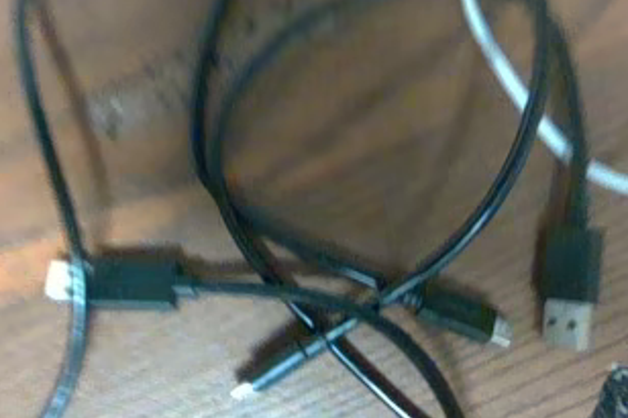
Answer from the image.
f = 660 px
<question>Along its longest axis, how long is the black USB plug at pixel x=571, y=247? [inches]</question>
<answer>1.3 inches</answer>
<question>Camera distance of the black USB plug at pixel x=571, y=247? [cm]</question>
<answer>18.0 centimetres</answer>
